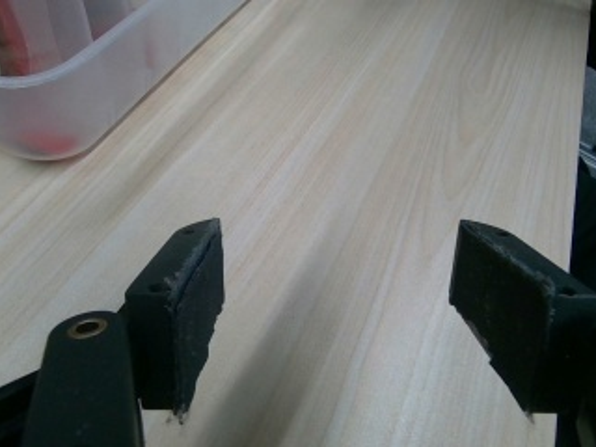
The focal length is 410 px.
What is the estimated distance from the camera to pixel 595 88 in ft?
5.04

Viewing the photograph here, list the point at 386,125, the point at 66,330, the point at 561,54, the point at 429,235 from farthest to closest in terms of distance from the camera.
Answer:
the point at 561,54 > the point at 386,125 > the point at 429,235 > the point at 66,330

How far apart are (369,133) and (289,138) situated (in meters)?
0.04

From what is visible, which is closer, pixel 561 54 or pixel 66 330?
pixel 66 330

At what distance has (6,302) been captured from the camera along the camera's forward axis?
5.44 inches

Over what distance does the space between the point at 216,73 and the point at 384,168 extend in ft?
0.33

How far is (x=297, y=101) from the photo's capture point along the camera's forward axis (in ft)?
0.70

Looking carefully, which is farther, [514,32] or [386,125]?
[514,32]

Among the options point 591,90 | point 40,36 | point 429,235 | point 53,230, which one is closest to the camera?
point 40,36

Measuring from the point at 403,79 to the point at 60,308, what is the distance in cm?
21.3

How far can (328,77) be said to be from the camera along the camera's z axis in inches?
9.03

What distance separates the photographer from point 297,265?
168 millimetres

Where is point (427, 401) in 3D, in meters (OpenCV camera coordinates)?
(0.049, 0.067, 0.151)

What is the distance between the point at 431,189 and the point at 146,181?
13.6 cm

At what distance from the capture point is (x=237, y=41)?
22.8 cm

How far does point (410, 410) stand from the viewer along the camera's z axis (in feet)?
0.48

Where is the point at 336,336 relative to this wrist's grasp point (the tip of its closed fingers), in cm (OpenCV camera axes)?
(0.4, 3.6, 4.3)

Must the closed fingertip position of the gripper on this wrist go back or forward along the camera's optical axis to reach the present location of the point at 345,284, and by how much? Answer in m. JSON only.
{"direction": "forward", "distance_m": 0.055}

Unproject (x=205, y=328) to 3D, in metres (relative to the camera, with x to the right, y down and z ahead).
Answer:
(-0.019, 0.022, 0.085)

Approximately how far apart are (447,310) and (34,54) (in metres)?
0.18

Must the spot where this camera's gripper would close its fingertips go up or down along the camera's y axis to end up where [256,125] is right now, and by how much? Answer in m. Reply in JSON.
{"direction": "up", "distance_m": 0.056}

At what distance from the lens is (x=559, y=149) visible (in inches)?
9.47

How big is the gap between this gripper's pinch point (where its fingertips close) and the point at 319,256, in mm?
59

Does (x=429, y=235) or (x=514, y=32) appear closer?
(x=429, y=235)

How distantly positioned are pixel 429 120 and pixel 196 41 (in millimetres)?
133

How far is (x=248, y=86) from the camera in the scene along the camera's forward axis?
0.21m

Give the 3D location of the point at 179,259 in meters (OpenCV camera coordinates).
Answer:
(-0.023, 0.007, 0.079)
